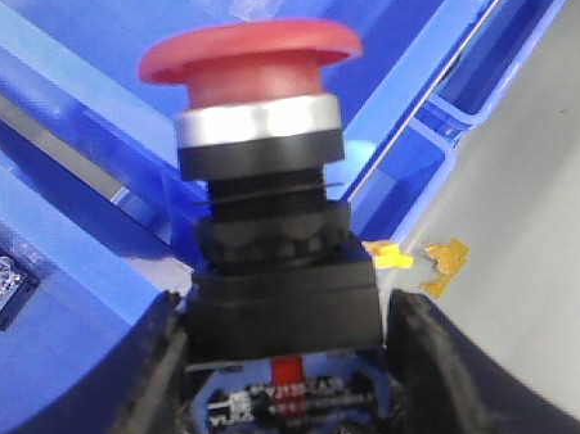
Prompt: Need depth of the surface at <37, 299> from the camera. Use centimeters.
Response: Its depth is about 36.7 centimeters.

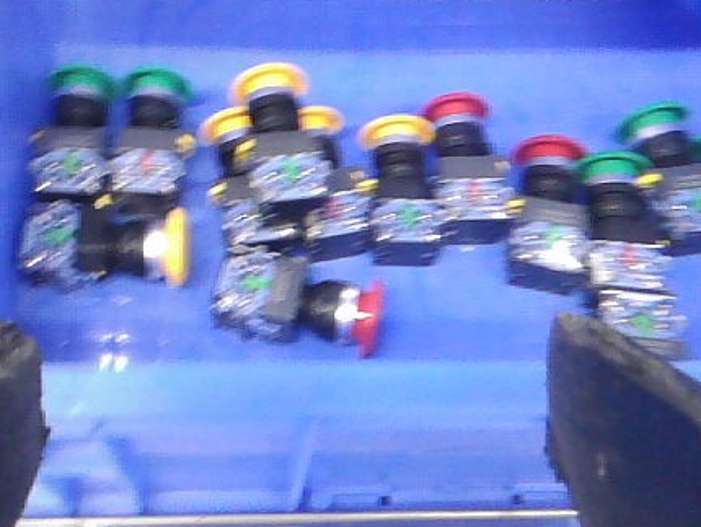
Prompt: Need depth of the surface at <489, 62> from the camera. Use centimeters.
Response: Its depth is about 48.5 centimeters.

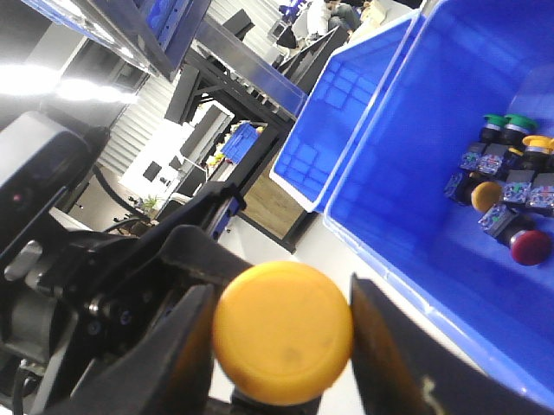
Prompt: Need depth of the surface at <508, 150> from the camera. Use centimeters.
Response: Its depth is about 50.4 centimeters.

